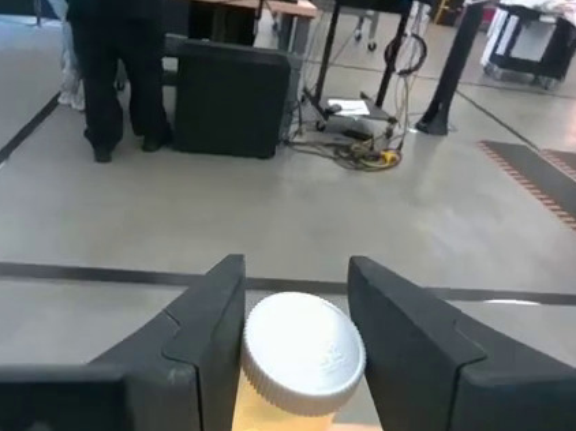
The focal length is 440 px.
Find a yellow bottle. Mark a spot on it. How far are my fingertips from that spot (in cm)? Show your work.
Where the fingertips would meet: at (298, 275), depth ≈ 11.0 cm
Yellow bottle: at (294, 392), depth ≈ 8.2 cm
Ahead = object depth − fingertip depth = 8.2 − 11.0 = -2.8 cm
Right of the fingertips ≈ -0.3 cm
Down from the fingertips ≈ 1.7 cm
Total distance = √(ahead² + right² + down²) = √((-2.8)² + (-0.3)² + 1.7²) = 3.3 cm
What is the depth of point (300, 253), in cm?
189.8
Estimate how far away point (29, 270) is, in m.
1.564
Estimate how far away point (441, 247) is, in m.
2.079
